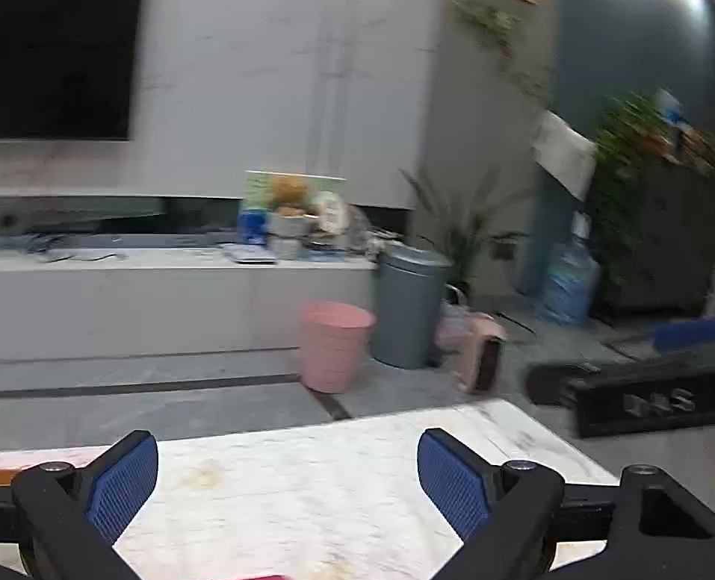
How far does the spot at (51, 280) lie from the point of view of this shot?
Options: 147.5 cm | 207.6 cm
147.5 cm
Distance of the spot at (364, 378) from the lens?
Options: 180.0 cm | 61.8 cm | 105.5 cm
180.0 cm
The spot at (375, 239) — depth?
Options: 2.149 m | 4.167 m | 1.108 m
2.149 m
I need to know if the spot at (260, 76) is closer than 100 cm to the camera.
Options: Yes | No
No
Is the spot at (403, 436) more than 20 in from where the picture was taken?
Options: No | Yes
Yes
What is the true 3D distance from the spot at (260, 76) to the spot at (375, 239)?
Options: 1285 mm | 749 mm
749 mm
